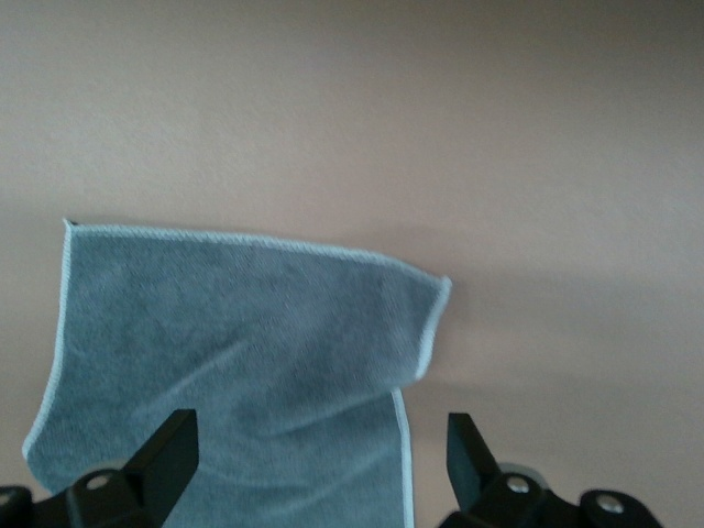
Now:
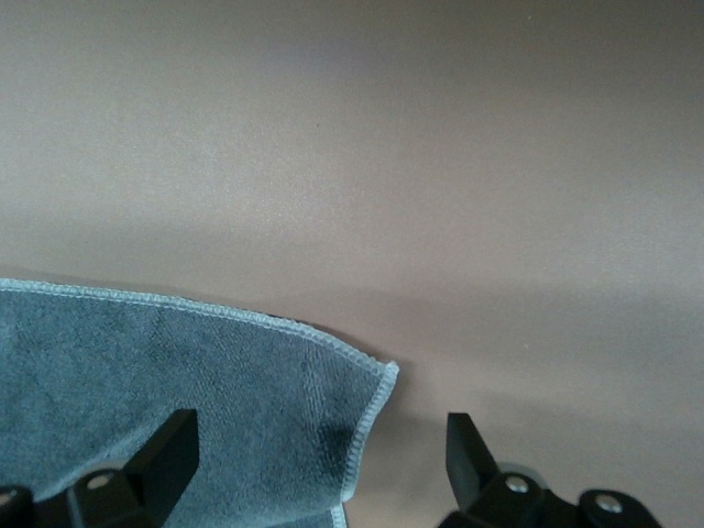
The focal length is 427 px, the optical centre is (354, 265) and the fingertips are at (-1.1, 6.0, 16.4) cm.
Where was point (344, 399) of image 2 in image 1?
[413, 306]
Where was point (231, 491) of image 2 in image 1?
[321, 384]
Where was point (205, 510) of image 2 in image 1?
[299, 401]
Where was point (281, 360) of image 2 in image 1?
[355, 282]
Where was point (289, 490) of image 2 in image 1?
[377, 373]
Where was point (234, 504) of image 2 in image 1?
[326, 391]
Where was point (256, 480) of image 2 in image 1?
[344, 372]
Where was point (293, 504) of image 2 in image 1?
[380, 383]
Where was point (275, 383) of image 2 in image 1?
[351, 300]
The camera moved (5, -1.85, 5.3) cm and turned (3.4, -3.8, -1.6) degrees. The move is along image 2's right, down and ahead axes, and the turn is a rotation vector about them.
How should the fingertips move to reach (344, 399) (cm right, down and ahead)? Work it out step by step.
In image 1: (413, 306)
Lens distortion: small
Corrected for the turn = (413, 306) rotated by (-3.4, 3.8, 1.6) degrees = (441, 334)
Parallax in x = 441 − 344 = 97 px
Pixels from centre = 441 − 354 = 87 px
Depth = (focal length × move right − pixels from centre × move ahead) / parallax = (427 × 5 − 87 × 5.3) / 97 = (2135 − 461.1) / 97 = 1673.9 / 97 = 17.3 cm
Right of the camera = (x − centre x) × depth / focal length = (344 − 354) × 17.3 / 427 = -0.4 cm
Down from the camera = (y − centre y) × depth / focal length = (399 − 265) × 17.3 / 427 = 5.4 cm
Offset = (right, down, depth) − fingertips = (-0.4, 5.4, 17.3) − (-1.1, 6.0, 16.4) = (0.7, -0.6, 0.9) cm
Between the fingers? maybe
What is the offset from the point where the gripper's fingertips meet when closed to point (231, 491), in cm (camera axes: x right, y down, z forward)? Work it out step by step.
In image 1: (321, 384)
Lens distortion: small
Corrected for the turn = (321, 384) rotated by (-3.4, 3.8, 1.6) degrees = (345, 411)
Parallax in x = 345 − 231 = 114 px
Pixels from centre = 345 − 354 = -9 px
Depth = (focal length × move right − pixels from centre × move ahead) / parallax = (427 × 5 − (-9) × 5.3) / 114 = (2135 − (-47.7)) / 114 = 2182.7 / 114 = 19.1 cm
Right of the camera = (x − centre x) × depth / focal length = (231 − 354) × 19.1 / 427 = -5.5 cm
Down from the camera = (y − centre y) × depth / focal length = (491 − 265) × 19.1 / 427 = 10.1 cm
Offset = (right, down, depth) − fingertips = (-5.5, 10.1, 19.1) − (-1.1, 6.0, 16.4) = (-4.4, 4.1, 2.7) cm
Between the fingers? no
